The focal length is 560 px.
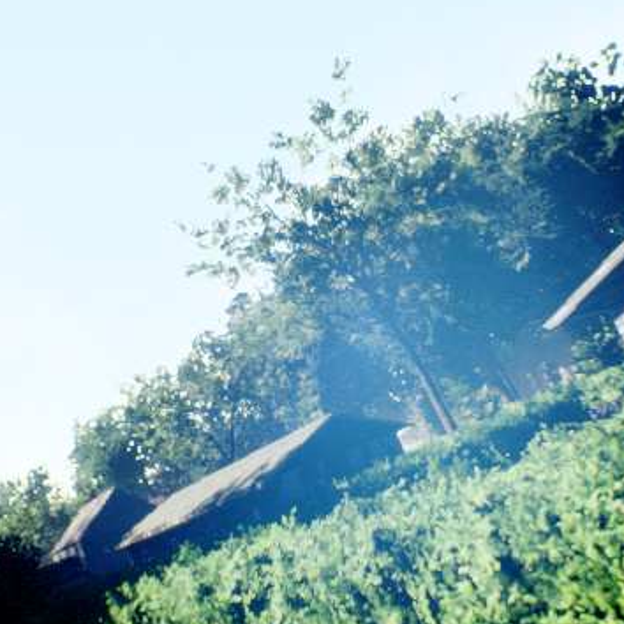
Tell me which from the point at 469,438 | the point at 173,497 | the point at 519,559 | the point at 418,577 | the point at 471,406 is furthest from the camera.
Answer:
the point at 471,406

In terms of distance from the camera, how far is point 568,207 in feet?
211

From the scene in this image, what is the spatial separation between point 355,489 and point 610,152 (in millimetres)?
53288

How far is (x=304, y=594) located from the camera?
7.10 metres

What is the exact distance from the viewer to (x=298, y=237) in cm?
3683

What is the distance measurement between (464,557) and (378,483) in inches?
707

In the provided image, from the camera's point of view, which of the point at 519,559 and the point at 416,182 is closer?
the point at 519,559

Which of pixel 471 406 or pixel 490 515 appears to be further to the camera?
pixel 471 406

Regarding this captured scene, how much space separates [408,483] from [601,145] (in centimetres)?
5371

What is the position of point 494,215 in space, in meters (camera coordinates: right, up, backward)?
(20.64, 10.81, -64.40)

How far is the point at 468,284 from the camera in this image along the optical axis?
228 ft

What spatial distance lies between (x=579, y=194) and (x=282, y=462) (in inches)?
1931

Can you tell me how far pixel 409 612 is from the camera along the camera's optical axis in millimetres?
6338

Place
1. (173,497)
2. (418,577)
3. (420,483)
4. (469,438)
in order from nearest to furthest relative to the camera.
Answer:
1. (418,577)
2. (420,483)
3. (469,438)
4. (173,497)

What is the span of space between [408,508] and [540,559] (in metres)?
2.74

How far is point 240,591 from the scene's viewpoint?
8.82 metres

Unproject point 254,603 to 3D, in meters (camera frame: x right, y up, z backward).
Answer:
(-0.90, -4.56, -8.74)

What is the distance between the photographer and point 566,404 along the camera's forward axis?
35.0 metres

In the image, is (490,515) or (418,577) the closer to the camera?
(490,515)

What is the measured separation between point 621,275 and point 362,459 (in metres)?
22.4

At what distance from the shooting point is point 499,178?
219 ft

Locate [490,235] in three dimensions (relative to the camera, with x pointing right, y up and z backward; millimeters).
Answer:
(21482, 9140, -68334)

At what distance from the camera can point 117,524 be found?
65315 mm
